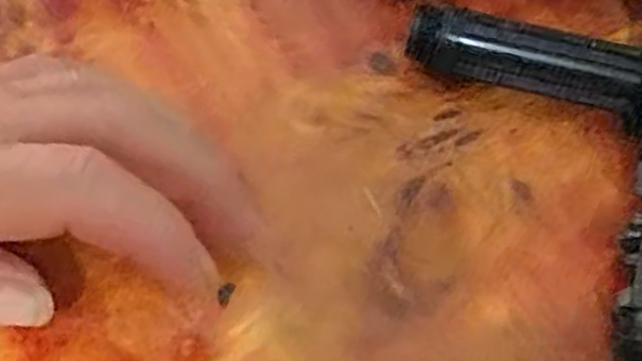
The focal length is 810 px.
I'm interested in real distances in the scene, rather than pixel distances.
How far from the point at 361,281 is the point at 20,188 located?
10.2cm

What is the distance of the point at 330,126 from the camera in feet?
0.88

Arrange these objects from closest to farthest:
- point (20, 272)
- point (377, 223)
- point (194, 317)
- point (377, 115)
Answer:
point (20, 272) → point (194, 317) → point (377, 223) → point (377, 115)

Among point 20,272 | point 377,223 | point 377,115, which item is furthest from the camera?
point 377,115

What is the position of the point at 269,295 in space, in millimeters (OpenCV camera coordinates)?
(-15, 33, 233)

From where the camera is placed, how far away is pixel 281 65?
0.29m

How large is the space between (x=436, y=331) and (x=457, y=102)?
8.7cm

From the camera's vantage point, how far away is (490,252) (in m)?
0.24

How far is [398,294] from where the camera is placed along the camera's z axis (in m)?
0.23

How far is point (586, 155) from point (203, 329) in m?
0.14

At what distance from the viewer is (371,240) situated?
0.24 m

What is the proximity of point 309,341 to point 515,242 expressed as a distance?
0.237 feet

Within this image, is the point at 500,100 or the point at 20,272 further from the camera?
the point at 500,100

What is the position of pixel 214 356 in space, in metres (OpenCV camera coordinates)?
(-0.029, 0.048, 0.220)

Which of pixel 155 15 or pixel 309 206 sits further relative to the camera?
pixel 155 15

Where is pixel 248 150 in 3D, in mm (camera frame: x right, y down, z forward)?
(-24, -10, 262)

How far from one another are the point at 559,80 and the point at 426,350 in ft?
0.36

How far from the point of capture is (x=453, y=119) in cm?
27.5

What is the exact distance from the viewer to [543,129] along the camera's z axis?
27.4 centimetres

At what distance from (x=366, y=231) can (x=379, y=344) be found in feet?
0.12

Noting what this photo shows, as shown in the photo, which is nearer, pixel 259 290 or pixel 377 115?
pixel 259 290

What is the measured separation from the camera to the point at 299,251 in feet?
0.80

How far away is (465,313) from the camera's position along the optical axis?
9.16 inches
